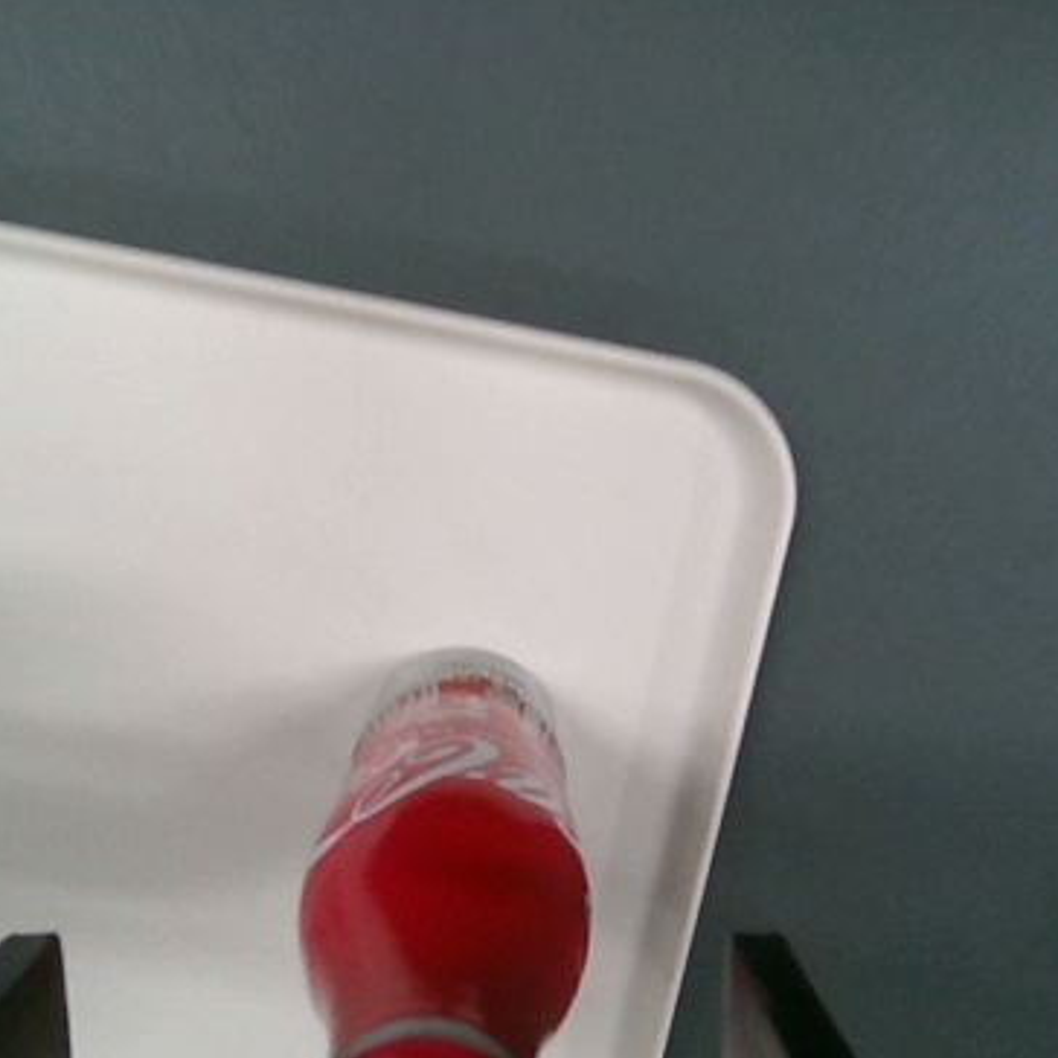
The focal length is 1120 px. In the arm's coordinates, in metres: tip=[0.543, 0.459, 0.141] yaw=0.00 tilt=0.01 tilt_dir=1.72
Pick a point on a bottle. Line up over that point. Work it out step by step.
Bottle: pixel (446, 902)
Going straight down, the gripper lands at: (395, 890)
Gap right in the image: about 0.008 m
Gap up in the image: about -0.002 m
Image right, in the arm's axes = (cos(yaw), sin(yaw)) = (cos(0.00), sin(0.00)) = (1.000, 0.000)
Image up, in the arm's axes = (-sin(yaw), cos(yaw)) = (0.000, 1.000)
Move = gap right * image right + gap up * image up = 0.008 * (1.000, 0.000) + (-0.002) * (0.000, 1.000) = (0.008, -0.002) m
Goal = tip + move = (0.543, 0.459) + (0.008, -0.002) = (0.551, 0.457) m
Distance to move = sqrt(0.008^2 + (-0.002)^2) = 0.008 m
Lined up before moving (within 0.02 m)? 0.008 < 0.02, so yes
